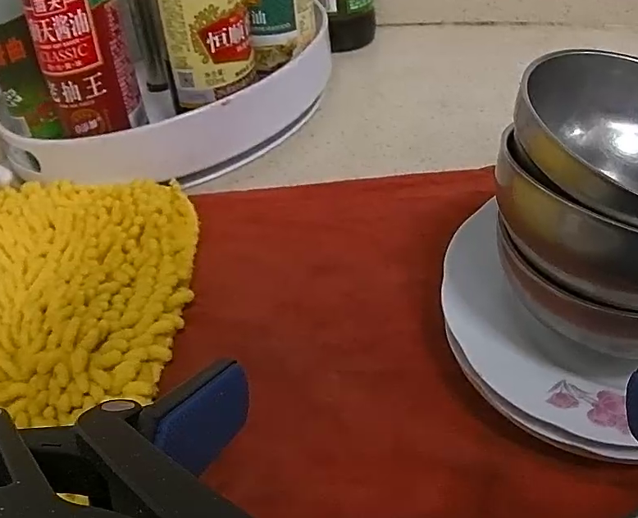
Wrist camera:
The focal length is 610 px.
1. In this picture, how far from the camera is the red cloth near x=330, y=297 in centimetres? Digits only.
32.2
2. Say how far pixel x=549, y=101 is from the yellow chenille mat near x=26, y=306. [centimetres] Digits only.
30.2
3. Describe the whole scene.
A red cloth is spread on a pale speckled counter, with a fluffy yellow chenille item on the left and a stack of metal bowls on floral white plates on the right. Behind the cloth, several bottles stand in a round white tray, with another dark bottle nearby. Part of a black gripper with a blue pad shows at the bottom left.
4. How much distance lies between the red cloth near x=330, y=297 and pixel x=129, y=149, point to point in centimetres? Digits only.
17.1
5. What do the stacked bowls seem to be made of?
Shiny metal, likely stainless steel
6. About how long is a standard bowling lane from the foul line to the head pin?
60 feet, about 18.3 metres
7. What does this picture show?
It shows a kitchen counter with stacked bowls and plates, a yellow chenille item and a red cloth, with sauce bottles in a white tray behind them.
